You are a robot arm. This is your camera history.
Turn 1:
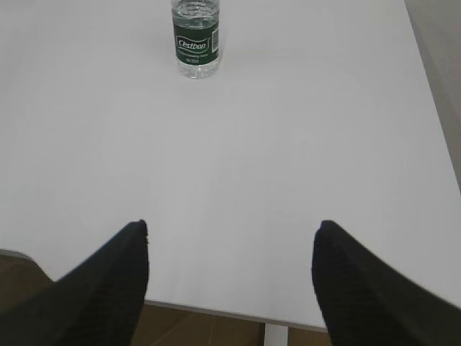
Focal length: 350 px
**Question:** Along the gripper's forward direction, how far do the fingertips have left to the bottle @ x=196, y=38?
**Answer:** 36.7 centimetres

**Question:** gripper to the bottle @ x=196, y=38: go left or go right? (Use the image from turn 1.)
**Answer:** left

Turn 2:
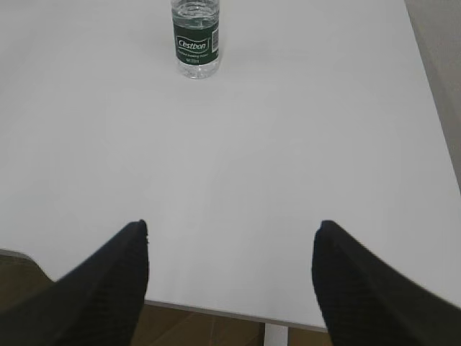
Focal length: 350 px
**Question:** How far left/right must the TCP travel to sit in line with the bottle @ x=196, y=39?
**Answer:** 3.4 centimetres to the left

